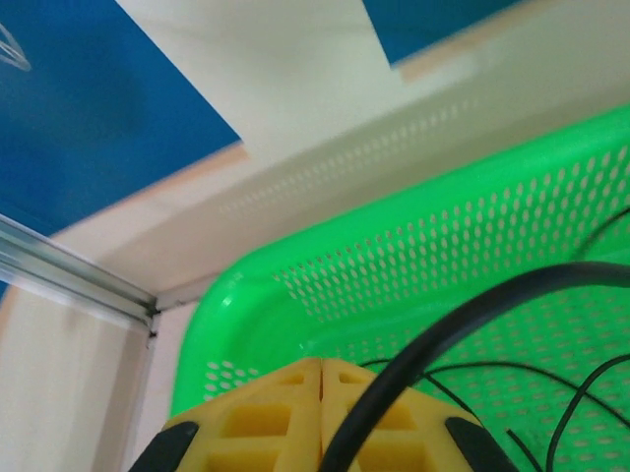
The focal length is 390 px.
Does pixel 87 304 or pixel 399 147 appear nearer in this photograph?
pixel 399 147

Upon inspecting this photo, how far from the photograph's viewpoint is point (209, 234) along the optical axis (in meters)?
0.40

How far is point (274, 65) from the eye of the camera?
25.4 cm

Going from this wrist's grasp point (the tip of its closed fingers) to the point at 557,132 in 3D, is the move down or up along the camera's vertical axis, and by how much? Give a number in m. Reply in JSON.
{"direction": "up", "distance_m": 0.090}

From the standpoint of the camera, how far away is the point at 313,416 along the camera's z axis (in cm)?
6.5

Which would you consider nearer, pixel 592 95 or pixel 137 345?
pixel 592 95

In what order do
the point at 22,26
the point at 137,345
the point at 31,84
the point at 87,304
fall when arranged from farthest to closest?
the point at 137,345, the point at 87,304, the point at 31,84, the point at 22,26

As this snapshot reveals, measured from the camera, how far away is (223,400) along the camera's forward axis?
7.1cm

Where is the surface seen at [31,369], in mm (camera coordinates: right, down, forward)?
(-281, 132, 378)

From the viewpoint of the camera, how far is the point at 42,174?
0.33 metres

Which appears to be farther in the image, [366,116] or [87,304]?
[87,304]

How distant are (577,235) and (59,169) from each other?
0.39 metres

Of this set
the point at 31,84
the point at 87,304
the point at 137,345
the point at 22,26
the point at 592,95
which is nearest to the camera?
the point at 22,26

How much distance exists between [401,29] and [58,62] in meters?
0.22

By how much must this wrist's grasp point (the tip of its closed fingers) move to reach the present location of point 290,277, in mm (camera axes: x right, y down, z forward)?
(-19, -5, 182)

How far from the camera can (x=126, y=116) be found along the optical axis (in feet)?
0.92

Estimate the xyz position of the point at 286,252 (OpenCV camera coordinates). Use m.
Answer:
(-0.019, 0.011, 0.263)

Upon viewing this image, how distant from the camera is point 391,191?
355 mm

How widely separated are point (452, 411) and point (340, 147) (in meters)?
0.27

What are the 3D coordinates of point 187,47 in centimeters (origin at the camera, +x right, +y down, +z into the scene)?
(-8.1, -11.8, 24.2)

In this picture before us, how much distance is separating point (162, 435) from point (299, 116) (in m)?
0.26

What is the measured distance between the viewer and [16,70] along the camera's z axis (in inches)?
9.84

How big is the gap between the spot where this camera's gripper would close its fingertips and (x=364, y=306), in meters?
0.21

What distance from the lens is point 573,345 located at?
23.1cm

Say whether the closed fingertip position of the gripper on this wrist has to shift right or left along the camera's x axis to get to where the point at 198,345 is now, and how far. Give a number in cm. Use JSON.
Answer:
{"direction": "left", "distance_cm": 8.0}

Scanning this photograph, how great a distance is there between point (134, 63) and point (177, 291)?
0.978ft

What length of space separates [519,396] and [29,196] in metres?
0.42
